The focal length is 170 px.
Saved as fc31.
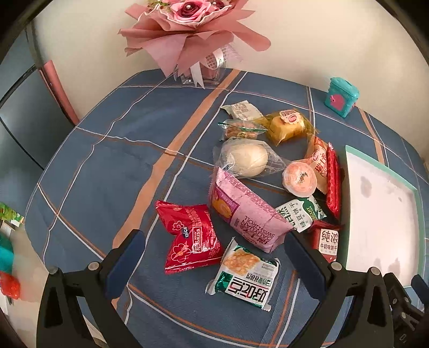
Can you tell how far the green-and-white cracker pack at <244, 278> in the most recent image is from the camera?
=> approximately 14.4 cm
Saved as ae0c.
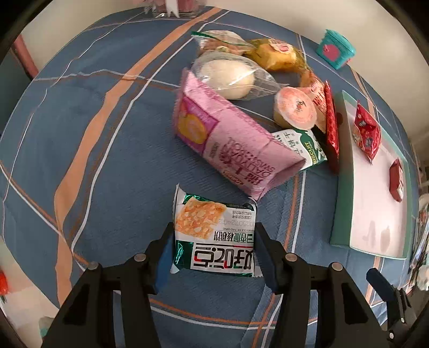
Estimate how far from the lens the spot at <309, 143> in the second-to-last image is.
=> approximately 22.8 cm
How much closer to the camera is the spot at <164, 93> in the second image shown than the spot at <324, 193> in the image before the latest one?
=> 3.2 cm
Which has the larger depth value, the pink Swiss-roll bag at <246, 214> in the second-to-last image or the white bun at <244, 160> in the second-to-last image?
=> the white bun
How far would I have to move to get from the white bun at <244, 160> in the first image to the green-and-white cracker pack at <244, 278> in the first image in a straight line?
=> approximately 13.5 cm
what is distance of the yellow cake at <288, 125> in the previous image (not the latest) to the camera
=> approximately 23.5 cm
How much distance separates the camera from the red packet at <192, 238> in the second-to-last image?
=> approximately 15.2 cm
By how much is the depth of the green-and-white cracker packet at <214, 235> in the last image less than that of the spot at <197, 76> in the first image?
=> 20.2 cm
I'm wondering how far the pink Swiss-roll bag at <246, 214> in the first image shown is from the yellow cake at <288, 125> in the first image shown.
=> approximately 17.5 cm
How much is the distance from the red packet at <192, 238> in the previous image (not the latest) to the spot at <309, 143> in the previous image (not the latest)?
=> approximately 22.5 cm
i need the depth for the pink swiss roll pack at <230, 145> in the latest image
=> approximately 9.7 cm
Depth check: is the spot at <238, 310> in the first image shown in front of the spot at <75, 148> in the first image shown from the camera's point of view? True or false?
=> true
